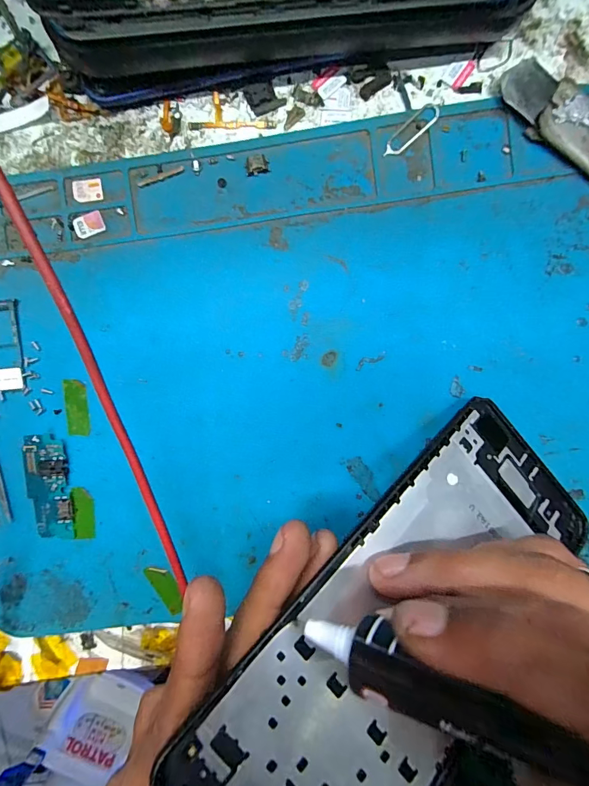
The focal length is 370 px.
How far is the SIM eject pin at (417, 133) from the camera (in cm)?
14.9
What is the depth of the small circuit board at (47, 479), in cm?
16.0
